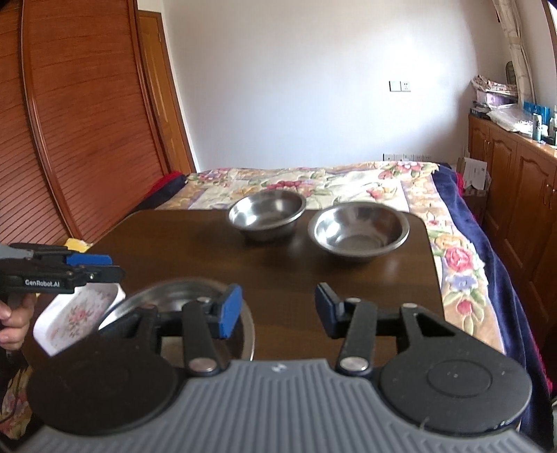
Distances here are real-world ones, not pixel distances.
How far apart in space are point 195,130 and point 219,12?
46.71 inches

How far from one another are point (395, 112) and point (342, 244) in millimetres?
1830

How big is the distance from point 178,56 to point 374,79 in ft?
5.78

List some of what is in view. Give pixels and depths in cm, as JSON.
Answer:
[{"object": "large steel bowl", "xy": [181, 294], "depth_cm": 25.1}, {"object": "white floral dish", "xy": [78, 315], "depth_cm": 27.0}, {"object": "slatted wooden door", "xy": [80, 122], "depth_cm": 80.2}, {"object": "dark wooden table", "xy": [279, 279], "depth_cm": 31.8}]

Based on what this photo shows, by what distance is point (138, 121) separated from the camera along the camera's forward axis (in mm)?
1143

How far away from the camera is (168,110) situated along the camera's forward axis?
2.02m

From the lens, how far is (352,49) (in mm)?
1543

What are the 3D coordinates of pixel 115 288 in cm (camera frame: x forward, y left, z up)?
(29.8, 22.9, -8.2)

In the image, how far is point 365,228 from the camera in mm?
358

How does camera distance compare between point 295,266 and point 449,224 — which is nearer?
point 295,266

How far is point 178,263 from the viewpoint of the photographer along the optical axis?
1.250 ft

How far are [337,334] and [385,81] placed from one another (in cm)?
205.7

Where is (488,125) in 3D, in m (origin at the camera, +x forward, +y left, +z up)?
(1.197, -1.399, 0.692)

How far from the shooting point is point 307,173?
1.35 meters

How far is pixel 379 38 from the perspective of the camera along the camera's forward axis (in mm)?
1423

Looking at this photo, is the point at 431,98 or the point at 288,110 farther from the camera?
the point at 288,110

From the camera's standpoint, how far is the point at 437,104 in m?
1.55

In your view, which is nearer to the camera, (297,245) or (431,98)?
(297,245)
